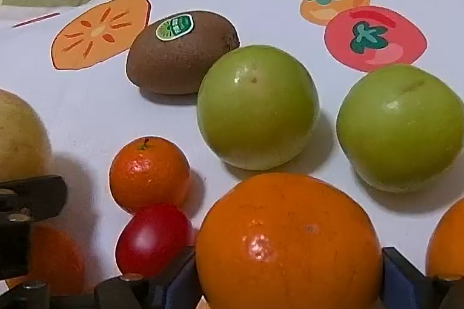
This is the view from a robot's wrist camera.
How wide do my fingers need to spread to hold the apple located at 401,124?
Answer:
~4.9 centimetres.
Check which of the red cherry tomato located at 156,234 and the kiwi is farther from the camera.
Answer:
The kiwi.
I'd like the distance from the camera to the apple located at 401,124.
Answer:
~16.4 centimetres.
